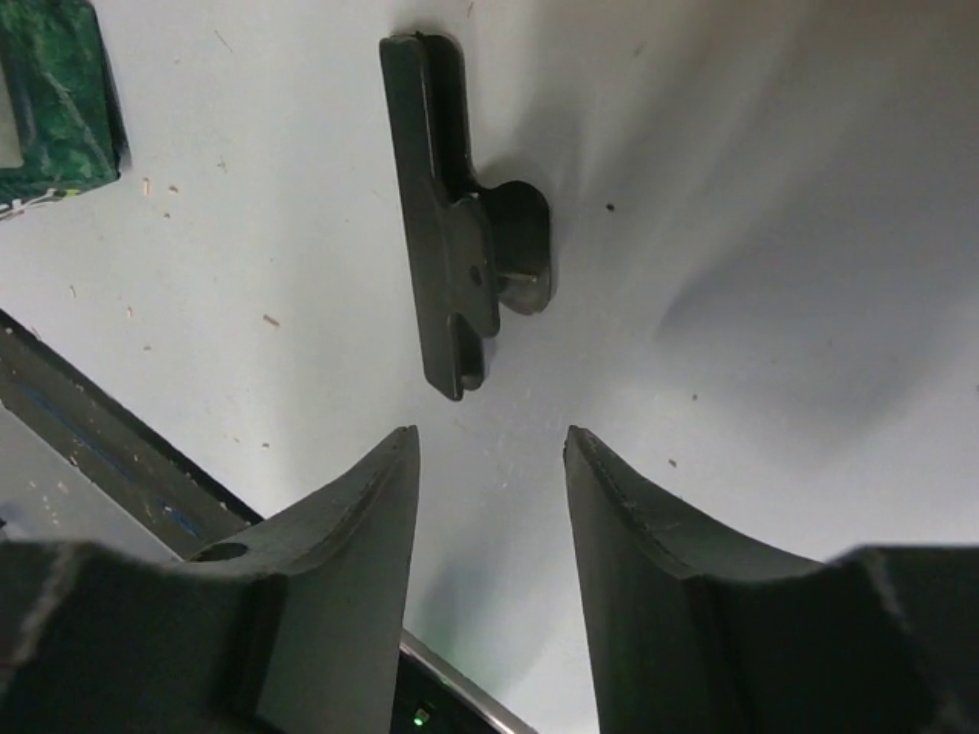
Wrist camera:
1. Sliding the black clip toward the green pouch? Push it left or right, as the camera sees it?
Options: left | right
left
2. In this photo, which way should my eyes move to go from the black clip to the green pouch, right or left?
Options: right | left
left
